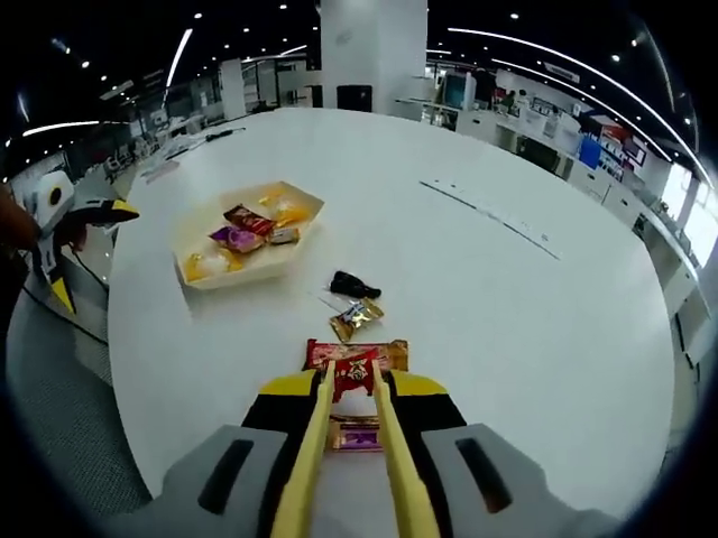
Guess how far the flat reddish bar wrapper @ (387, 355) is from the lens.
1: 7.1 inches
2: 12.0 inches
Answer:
1
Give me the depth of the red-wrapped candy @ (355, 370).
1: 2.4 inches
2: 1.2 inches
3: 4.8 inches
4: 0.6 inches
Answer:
3
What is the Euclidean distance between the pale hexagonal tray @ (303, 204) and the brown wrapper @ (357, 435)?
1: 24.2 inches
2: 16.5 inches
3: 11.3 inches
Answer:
3
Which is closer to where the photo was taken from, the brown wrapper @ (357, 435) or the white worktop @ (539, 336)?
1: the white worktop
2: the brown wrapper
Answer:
2
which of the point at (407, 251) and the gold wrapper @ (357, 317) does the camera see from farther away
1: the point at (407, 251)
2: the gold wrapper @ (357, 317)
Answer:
1
